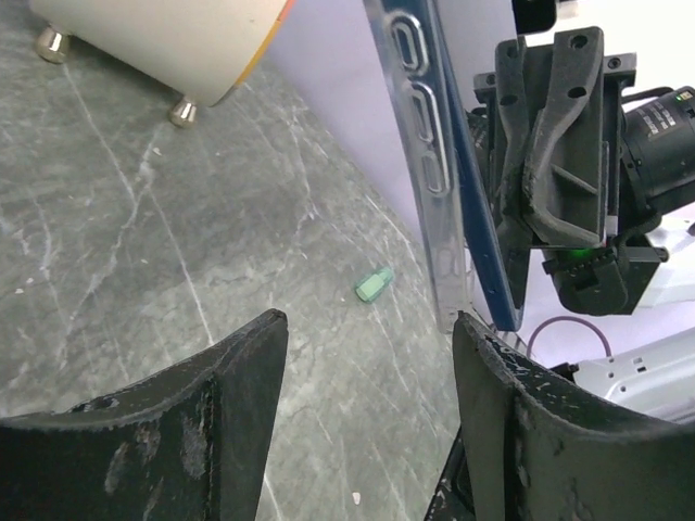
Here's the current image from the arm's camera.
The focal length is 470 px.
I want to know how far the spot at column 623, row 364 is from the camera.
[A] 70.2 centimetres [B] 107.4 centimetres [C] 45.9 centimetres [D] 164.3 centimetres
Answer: C
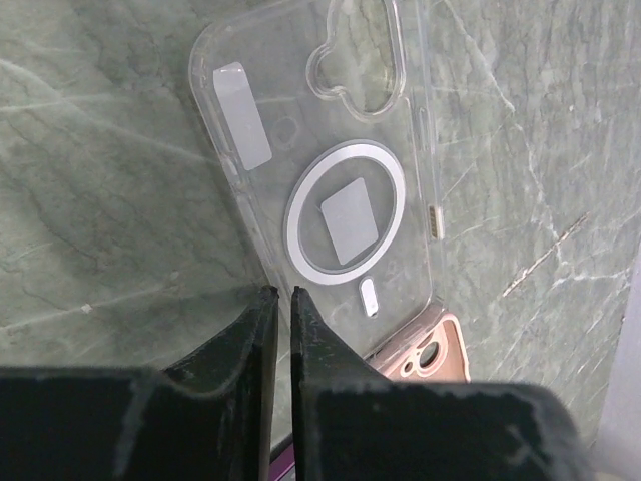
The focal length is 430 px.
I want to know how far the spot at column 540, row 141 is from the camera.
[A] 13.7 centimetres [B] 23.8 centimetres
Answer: B
